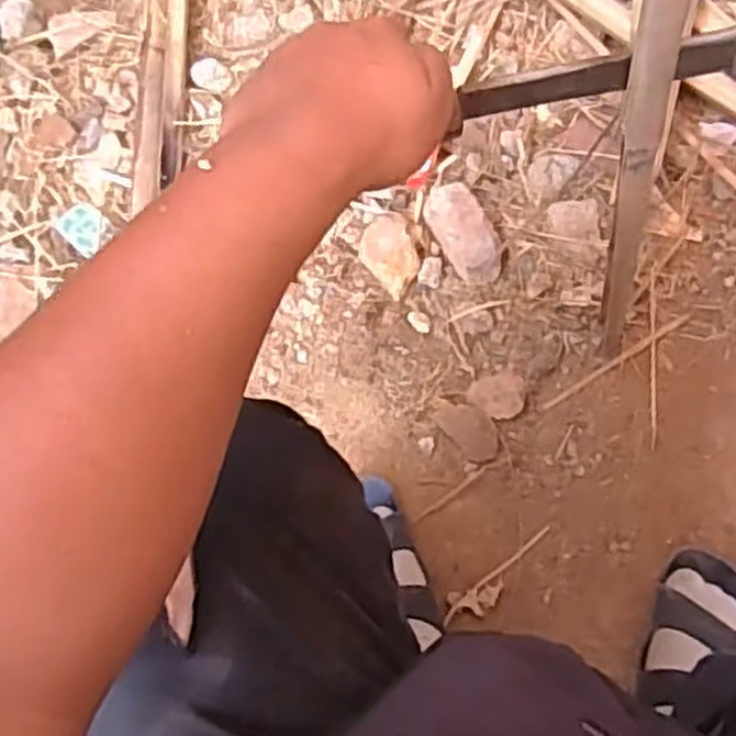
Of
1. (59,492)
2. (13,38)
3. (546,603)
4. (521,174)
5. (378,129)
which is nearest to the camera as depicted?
(59,492)

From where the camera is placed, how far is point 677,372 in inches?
33.69

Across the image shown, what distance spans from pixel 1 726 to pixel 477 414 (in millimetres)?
635

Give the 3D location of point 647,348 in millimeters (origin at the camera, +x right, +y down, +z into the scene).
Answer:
(294, -22, 867)

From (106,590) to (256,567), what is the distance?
6.25 inches

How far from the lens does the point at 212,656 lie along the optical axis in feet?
1.418

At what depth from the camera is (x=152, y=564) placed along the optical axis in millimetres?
307

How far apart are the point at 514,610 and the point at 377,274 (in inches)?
14.27

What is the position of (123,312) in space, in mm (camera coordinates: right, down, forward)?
(-83, -21, 307)

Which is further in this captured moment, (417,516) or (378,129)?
(417,516)

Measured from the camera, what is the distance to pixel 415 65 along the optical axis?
1.216 feet

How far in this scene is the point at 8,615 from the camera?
271 mm

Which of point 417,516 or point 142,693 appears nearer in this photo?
point 142,693

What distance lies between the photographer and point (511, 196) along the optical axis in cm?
92.3

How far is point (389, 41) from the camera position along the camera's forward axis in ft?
1.232

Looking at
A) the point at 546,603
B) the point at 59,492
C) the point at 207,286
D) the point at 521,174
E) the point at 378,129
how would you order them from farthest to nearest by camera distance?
the point at 521,174
the point at 546,603
the point at 378,129
the point at 207,286
the point at 59,492

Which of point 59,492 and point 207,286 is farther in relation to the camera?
point 207,286

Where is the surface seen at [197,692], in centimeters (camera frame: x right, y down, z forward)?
(-7.5, 14.4, 43.0)

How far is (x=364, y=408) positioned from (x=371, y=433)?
28 mm

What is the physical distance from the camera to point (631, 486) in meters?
0.838

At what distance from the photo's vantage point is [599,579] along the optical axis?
0.825 m

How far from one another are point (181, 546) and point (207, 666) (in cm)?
12.9

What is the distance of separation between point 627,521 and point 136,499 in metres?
0.638
